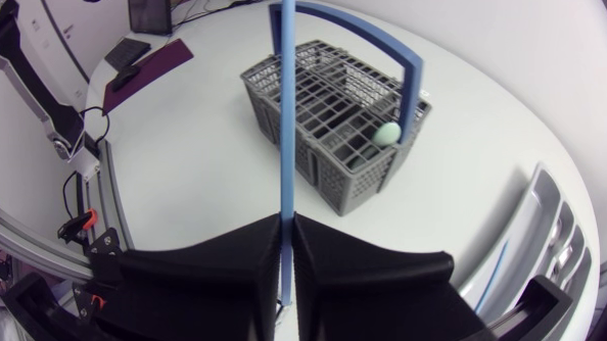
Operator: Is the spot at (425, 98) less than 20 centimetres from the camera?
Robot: Nope.
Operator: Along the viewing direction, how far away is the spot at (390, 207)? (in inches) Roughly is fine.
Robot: About 12 inches.
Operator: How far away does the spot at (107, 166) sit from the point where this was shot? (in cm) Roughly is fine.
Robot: About 35 centimetres.
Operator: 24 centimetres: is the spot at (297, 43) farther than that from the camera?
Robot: Yep.
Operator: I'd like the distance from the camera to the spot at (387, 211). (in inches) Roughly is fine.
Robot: About 12 inches.
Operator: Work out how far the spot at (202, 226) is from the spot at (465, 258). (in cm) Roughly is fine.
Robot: About 38 centimetres.
